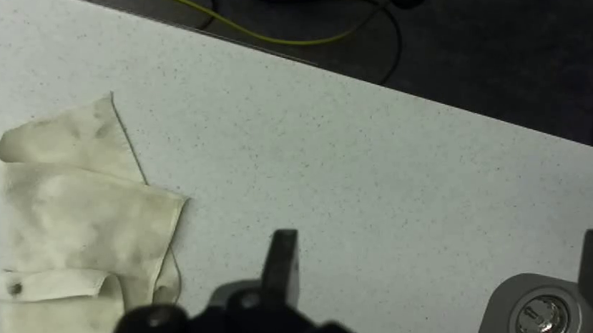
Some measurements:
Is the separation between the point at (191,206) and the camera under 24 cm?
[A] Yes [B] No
B
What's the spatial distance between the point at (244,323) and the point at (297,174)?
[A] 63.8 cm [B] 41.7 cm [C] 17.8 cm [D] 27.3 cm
B
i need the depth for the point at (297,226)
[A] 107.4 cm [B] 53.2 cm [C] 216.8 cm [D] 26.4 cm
B
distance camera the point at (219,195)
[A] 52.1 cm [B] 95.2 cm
A
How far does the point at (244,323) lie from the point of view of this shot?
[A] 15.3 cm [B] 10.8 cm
B
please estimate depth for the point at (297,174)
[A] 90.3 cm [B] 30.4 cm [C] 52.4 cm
C
